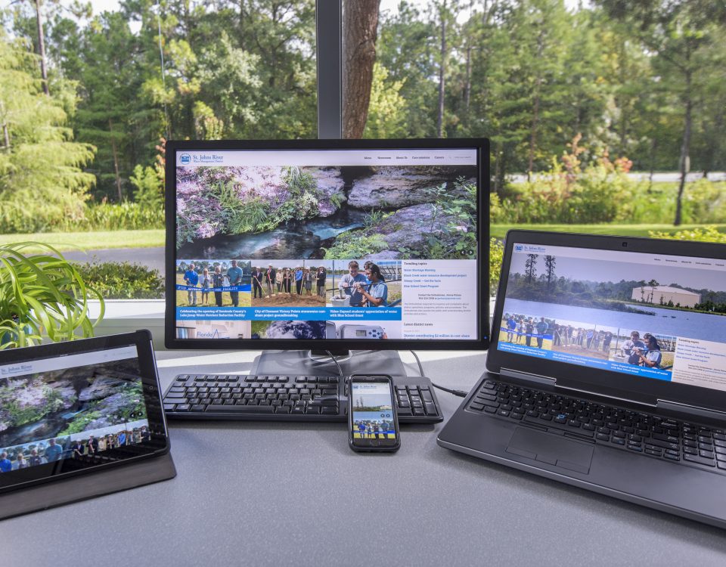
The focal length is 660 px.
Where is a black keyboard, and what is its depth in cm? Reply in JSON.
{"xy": [288, 397], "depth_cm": 103.6}
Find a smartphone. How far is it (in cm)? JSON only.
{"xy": [372, 414], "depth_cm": 98.4}
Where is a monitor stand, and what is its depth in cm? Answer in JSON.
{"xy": [327, 363], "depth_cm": 119.7}
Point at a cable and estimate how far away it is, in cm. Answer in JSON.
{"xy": [436, 385], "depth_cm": 114.4}
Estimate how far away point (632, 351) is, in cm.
98.8
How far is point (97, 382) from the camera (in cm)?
90.5
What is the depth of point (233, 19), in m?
1.563
